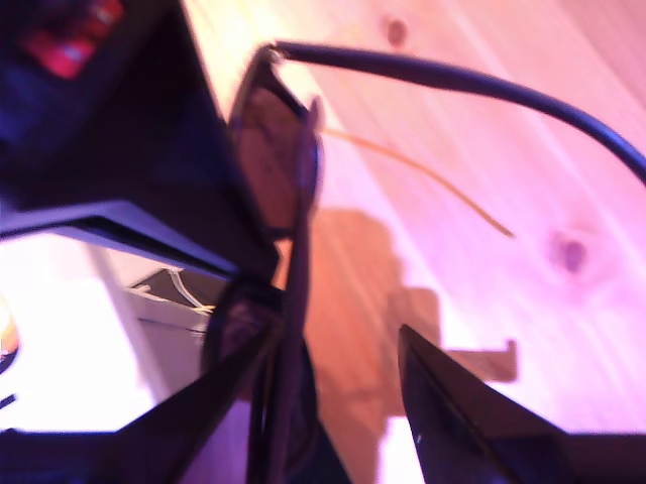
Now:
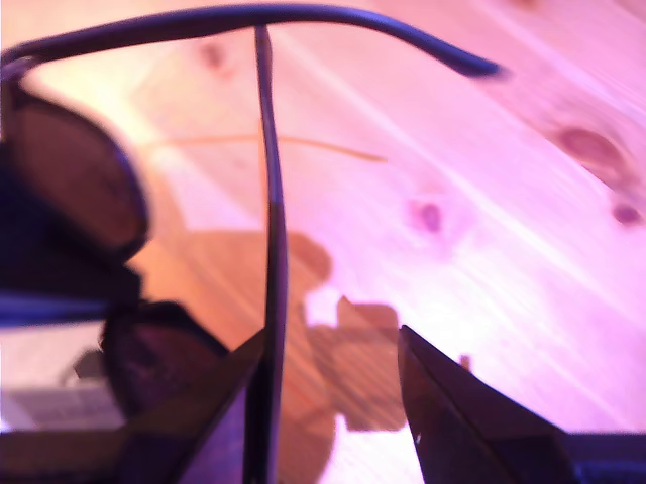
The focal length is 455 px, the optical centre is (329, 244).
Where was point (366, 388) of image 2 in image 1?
hidden
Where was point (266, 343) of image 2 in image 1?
on the gripper
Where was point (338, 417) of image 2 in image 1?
hidden
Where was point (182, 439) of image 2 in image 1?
on the gripper
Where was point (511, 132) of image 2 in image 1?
out of view
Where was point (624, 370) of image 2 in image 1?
out of view
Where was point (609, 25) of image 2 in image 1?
out of view
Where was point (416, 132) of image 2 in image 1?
[584, 165]
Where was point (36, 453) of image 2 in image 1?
on the gripper
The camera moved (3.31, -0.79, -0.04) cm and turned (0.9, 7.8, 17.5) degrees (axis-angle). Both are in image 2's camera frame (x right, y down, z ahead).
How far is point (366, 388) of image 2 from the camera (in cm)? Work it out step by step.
Same point in image 1: hidden, so can't triangulate
Depth ~ 22.9 cm
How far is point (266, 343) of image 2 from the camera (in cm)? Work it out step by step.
Same point in image 1: it moves with the camera, so can't triangulate
Depth ~ 11.7 cm
